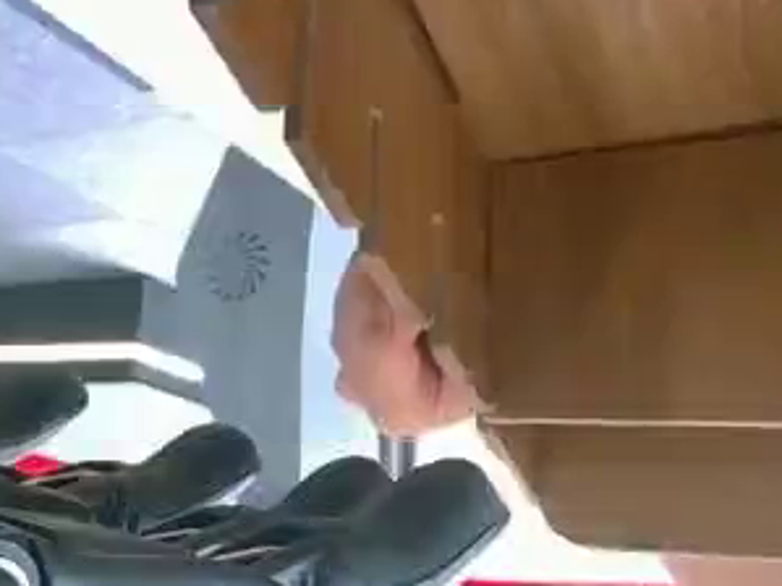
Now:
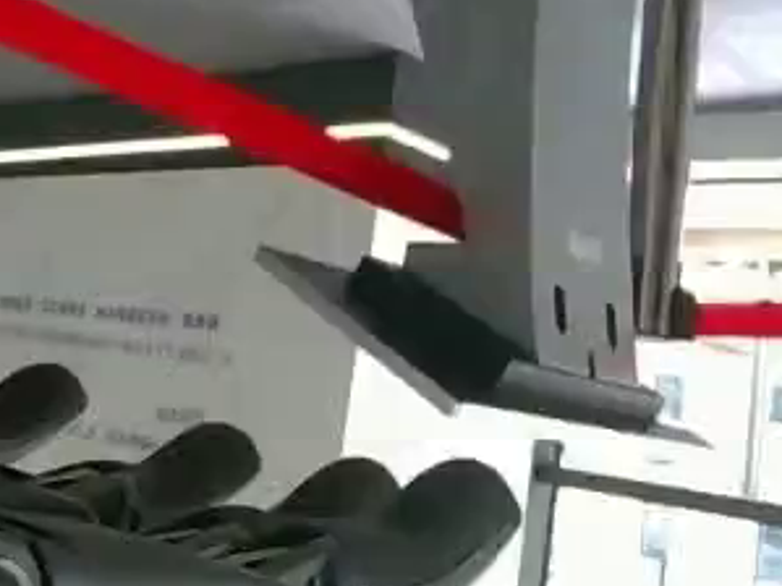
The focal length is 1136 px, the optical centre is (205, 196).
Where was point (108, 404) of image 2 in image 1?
out of view
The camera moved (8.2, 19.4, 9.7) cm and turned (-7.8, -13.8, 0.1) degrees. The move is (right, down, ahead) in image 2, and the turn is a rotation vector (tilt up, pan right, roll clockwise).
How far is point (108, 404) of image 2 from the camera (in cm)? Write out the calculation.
Same point in image 1: out of view, so can't triangulate
Estimated depth ≈ 370.4 cm
